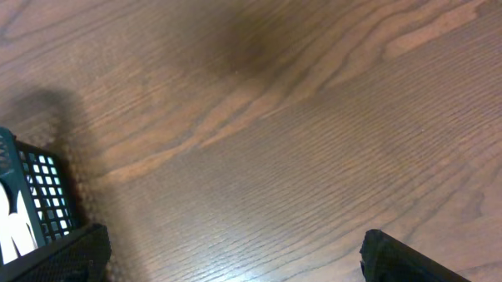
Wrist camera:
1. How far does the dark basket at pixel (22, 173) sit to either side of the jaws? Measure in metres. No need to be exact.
left: 0.19 metres
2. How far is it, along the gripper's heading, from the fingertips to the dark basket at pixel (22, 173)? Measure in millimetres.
about 134 millimetres
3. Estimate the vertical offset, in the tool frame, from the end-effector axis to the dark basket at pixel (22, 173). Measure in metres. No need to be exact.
down: 0.05 metres
